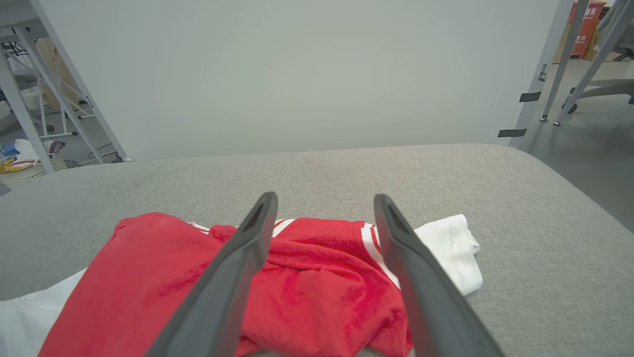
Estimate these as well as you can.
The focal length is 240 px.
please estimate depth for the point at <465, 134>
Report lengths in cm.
around 63.8 cm
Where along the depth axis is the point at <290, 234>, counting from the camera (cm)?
around 24.7 cm
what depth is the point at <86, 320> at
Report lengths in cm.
around 20.1 cm
